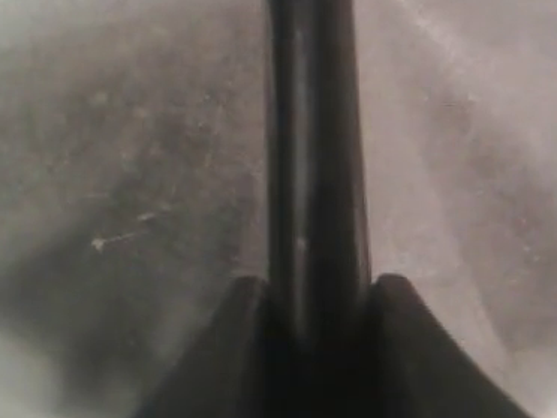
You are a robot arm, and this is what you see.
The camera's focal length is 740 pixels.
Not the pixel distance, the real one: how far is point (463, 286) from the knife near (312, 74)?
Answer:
84 millimetres.
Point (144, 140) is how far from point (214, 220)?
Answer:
23 millimetres.
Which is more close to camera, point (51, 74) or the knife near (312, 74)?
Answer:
The knife near (312, 74).
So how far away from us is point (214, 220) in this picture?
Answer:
161 millimetres.
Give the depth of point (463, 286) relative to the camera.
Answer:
174 millimetres.
